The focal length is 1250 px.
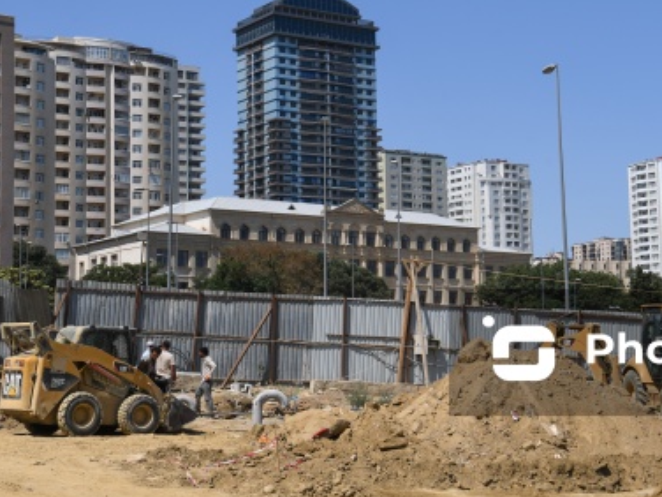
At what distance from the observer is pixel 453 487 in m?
16.0

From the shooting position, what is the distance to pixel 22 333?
21212 mm

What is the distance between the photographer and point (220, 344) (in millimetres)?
31717

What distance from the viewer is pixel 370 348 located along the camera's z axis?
33118 mm

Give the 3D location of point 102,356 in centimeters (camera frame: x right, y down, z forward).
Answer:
(-380, 180, 2114)

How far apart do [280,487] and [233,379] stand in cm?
1597

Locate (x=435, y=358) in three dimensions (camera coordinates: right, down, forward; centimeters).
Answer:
(285, 300, 3392)

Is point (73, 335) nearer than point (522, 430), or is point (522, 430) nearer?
point (522, 430)

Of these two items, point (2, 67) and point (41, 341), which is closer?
point (41, 341)

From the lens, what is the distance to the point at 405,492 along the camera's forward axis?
15.6 m

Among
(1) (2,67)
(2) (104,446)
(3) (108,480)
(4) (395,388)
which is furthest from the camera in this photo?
(1) (2,67)

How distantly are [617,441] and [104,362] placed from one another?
28.2 feet

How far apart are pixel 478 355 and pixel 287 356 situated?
12.9m

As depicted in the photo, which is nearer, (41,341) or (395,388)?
(41,341)

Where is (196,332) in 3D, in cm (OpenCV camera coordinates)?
(-336, 209, 3151)

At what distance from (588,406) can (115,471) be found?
6.89 m

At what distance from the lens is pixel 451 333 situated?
34570 millimetres

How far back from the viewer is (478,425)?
17.4 m

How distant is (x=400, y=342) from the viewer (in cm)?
3332

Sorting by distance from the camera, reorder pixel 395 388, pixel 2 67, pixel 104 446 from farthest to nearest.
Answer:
pixel 2 67 → pixel 395 388 → pixel 104 446

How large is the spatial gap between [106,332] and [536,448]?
9084 millimetres

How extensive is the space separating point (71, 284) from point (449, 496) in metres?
16.7

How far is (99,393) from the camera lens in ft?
69.0
